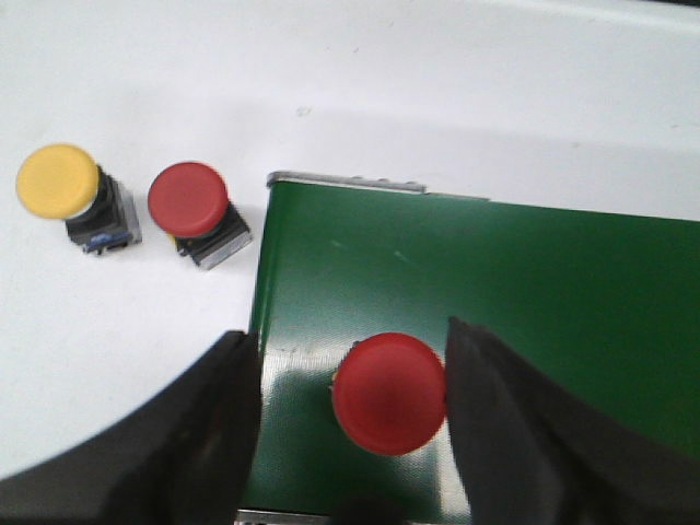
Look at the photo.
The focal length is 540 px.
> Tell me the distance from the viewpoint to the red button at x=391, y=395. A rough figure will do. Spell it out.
Fourteen centimetres
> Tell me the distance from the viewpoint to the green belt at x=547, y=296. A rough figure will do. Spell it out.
Twenty-six centimetres
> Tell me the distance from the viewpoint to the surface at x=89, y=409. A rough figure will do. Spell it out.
Thirty-one centimetres
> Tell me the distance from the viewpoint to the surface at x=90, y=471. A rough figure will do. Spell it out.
Six centimetres
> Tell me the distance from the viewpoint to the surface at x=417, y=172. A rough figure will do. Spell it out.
Thirty-five centimetres
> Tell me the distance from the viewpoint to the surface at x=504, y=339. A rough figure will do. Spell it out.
Twenty-five centimetres
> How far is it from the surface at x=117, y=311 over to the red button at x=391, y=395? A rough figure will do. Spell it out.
Twenty-three centimetres
